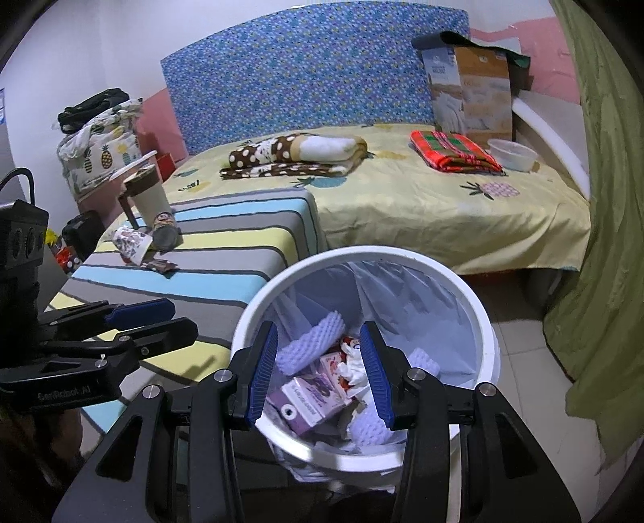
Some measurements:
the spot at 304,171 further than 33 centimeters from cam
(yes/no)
yes
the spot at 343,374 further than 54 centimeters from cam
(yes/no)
no
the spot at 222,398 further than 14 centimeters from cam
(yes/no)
no
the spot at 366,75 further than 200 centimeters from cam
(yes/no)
no
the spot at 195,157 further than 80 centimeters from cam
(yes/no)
yes
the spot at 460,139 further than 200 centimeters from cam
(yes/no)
no
